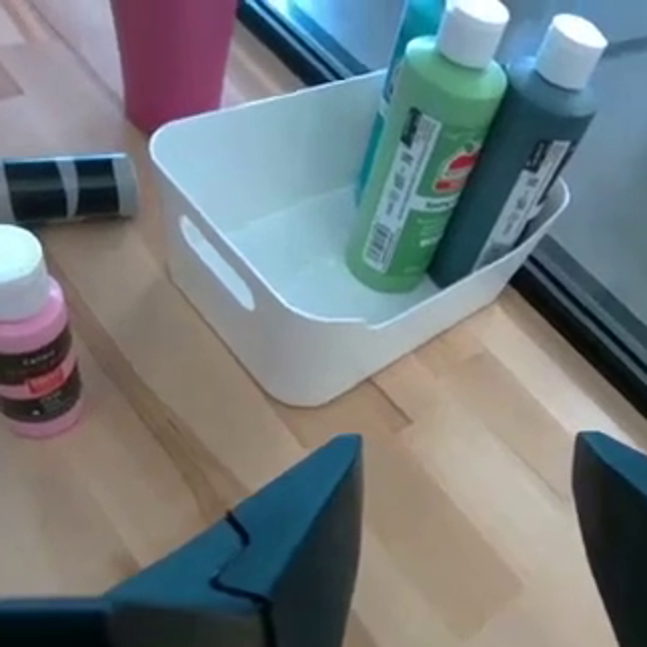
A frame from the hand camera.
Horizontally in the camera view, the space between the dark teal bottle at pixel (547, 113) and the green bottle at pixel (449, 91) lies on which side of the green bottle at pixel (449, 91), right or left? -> Right.
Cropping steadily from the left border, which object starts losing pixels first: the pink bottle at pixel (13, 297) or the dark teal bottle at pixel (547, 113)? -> The pink bottle.
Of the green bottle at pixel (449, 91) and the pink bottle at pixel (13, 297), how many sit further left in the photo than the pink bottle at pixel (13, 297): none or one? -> None.
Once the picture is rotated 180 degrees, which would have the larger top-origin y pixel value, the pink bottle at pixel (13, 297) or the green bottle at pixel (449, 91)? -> The green bottle.
